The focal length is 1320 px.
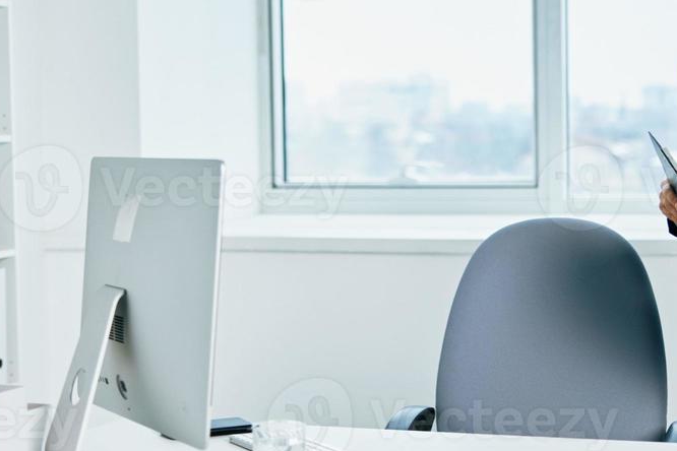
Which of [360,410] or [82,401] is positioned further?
[360,410]

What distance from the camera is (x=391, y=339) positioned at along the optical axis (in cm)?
373

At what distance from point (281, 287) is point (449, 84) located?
2.96 ft

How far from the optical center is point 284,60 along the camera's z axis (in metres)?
4.39

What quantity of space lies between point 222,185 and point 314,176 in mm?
2438

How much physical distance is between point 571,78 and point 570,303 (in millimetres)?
1491

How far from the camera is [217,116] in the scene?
13.7 ft

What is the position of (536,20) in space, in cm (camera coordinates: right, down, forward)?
(61, -63, 407)

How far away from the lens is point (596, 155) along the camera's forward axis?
4027 mm

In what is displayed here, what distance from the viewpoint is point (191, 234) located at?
1.93 meters

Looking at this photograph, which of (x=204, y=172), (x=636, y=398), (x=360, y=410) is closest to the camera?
(x=204, y=172)

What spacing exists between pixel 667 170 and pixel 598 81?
172 centimetres

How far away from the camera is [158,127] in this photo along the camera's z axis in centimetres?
391

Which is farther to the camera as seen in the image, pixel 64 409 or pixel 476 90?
pixel 476 90

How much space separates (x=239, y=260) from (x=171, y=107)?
52 centimetres

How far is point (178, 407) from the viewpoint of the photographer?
1.97 metres

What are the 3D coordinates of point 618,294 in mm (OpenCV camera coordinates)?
(578, 142, 2710)

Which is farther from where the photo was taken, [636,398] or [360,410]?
[360,410]

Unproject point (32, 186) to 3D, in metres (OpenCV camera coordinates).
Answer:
(-0.90, -0.11, 3.90)

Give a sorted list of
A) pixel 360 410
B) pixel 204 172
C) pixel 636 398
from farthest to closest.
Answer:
pixel 360 410 → pixel 636 398 → pixel 204 172

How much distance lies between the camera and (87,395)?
202 cm

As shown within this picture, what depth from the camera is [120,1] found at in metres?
3.83

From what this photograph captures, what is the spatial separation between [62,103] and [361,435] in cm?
192
